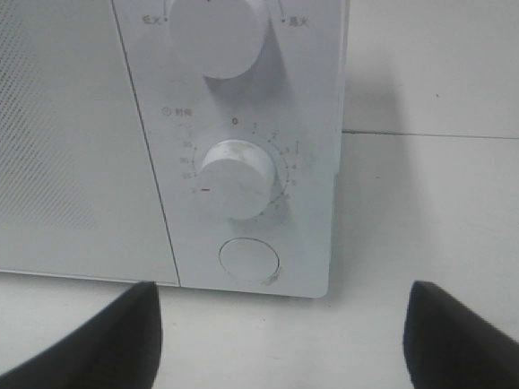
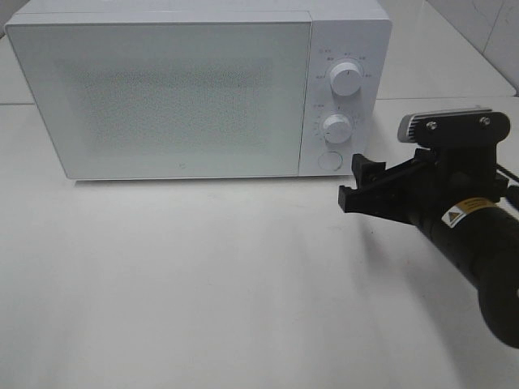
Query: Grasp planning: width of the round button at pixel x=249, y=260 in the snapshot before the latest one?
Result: around 36 mm
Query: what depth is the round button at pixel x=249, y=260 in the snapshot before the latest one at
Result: around 263 mm
